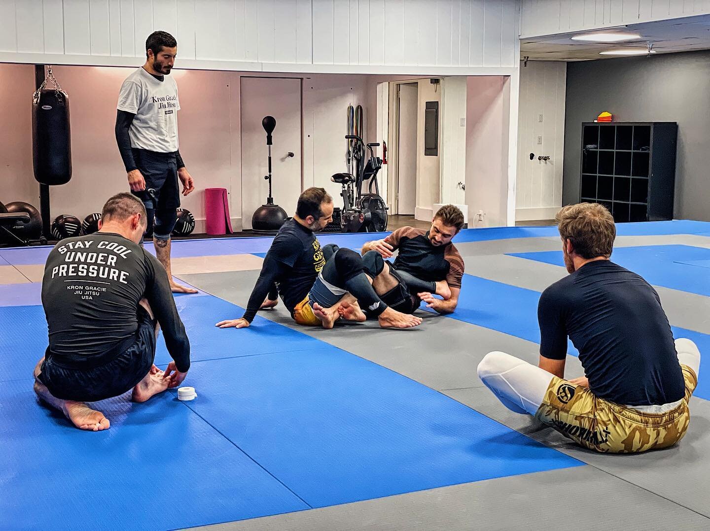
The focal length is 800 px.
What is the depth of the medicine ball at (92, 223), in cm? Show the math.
Edges: (91, 213), (91, 233)
Real size ~ 26.1 cm
Apparent size = 233 - 213 = 20 px
Depth = focal length * real size / apparent size = 800 * 26.1 / 20 = 1044.0 cm
